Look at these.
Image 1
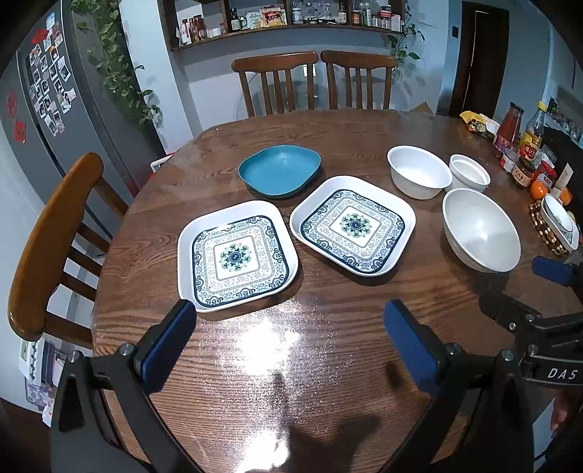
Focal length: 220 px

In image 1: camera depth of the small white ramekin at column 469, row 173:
300 mm
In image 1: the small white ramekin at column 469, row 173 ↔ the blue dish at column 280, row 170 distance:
354 mm
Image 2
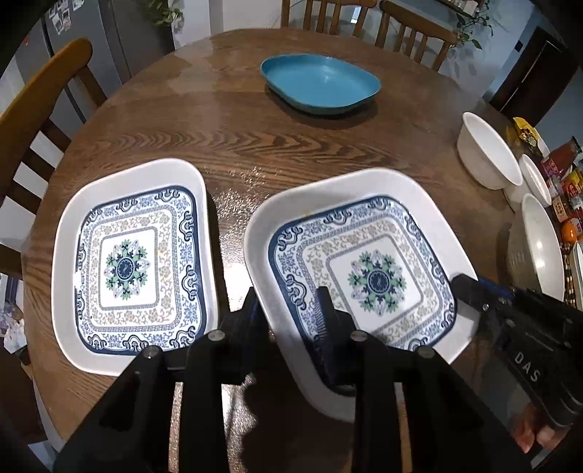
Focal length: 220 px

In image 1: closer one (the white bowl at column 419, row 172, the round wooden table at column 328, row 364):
The round wooden table
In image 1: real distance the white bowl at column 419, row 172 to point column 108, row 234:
1610 mm
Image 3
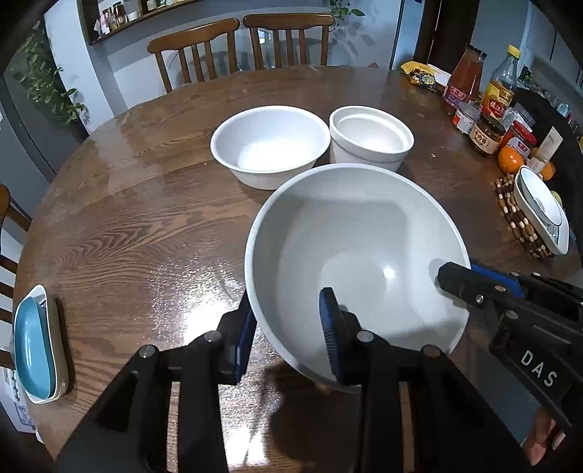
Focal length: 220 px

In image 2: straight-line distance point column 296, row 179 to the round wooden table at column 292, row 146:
37 mm
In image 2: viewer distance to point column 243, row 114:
193 mm
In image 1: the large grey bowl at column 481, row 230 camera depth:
252 mm
